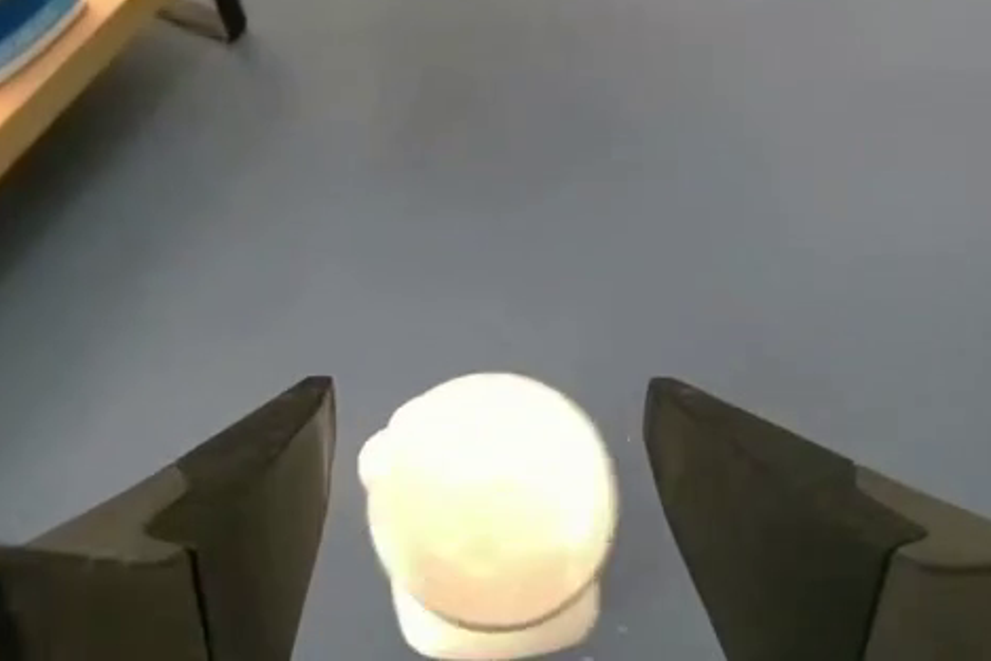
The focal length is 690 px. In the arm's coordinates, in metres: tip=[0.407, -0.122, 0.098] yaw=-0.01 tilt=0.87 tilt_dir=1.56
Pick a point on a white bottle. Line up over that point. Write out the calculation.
White bottle: at (489, 480)
Spot straight below the gripper: (494, 406)
Gap right in the picture ≈ -0.002 m
Gap up in the picture ≈ -0.014 m
Picture right, in the arm's axes = (cos(yaw), sin(yaw)) = (cos(-0.01), sin(-0.01)) = (1.000, -0.010)
Picture up, in the arm's axes = (-sin(yaw), cos(yaw)) = (0.010, 1.000)
Move = gap right * picture right + gap up * picture up = -0.002 * (1.000, -0.010) + (-0.014) * (0.010, 1.000) = (-0.002, -0.014) m
New position = tip + move = (0.407, -0.122) + (-0.002, -0.014) = (0.405, -0.136) m
Length of the move = sqrt((-0.002)^2 + (-0.014)^2) = 0.014 m
Lined up already (within 0.02 m)? 0.014 < 0.02, so yes
